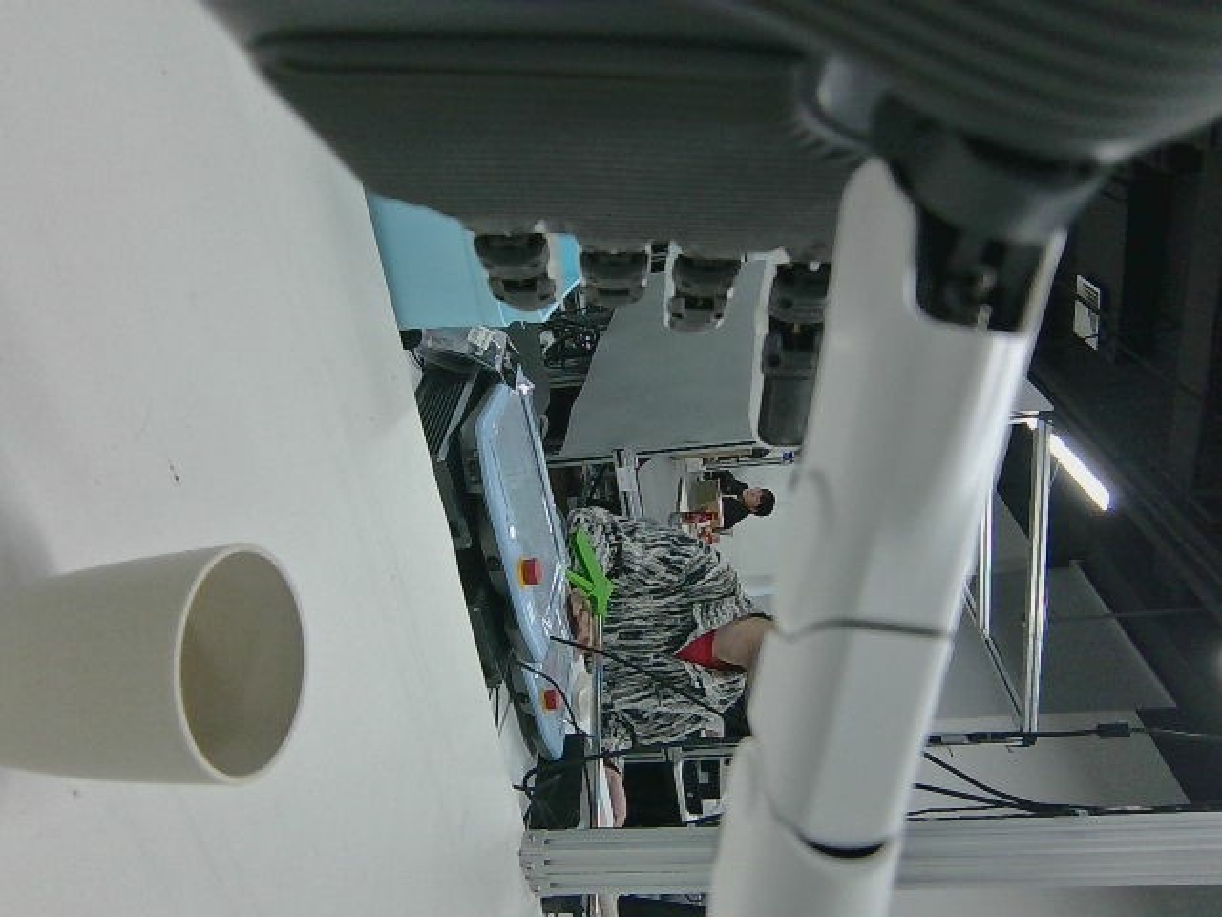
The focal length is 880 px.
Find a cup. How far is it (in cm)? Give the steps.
Position in the image: (155, 669)
Edges: (151, 558), (151, 780)
Apparent span = 780 - 558 = 222 px
Actual span ≈ 6.9 cm
Distance from the camera = focal length × actual span / apparent span = 880 × 6.9 / 222 = 27.4 cm
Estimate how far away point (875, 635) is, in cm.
10.1
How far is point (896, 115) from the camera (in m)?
0.078
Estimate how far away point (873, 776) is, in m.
0.109
